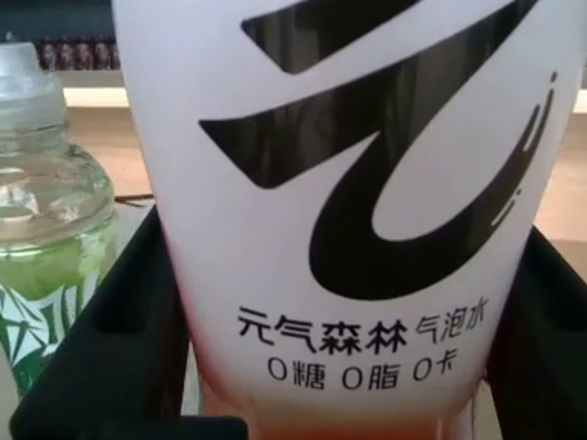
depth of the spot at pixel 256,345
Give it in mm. 76mm
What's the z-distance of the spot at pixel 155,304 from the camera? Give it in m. 0.084m
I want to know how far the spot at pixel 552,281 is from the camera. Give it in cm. 9.1cm
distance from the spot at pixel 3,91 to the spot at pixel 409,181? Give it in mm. 188mm
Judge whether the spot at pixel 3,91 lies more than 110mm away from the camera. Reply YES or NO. YES
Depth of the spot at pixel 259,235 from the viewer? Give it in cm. 6.5cm
